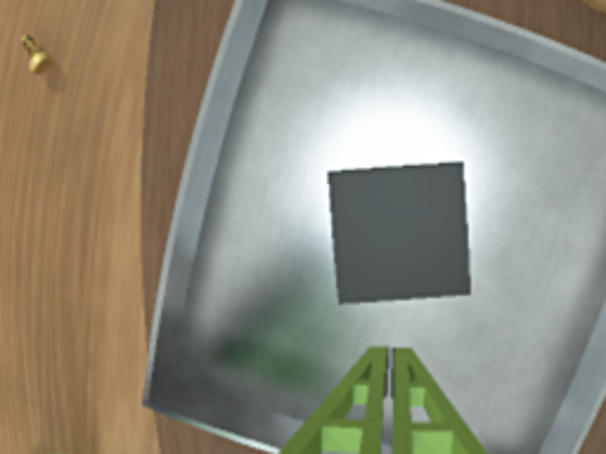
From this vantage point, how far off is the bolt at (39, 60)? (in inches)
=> Close to 10.9 inches.
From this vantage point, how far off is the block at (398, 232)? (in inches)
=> Close to 8.1 inches.
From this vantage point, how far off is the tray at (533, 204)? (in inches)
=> Close to 9.8 inches.
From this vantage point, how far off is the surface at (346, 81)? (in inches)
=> Close to 10.1 inches.
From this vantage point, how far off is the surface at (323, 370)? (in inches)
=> Close to 11.1 inches.
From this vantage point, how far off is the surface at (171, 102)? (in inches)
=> Close to 11.0 inches.
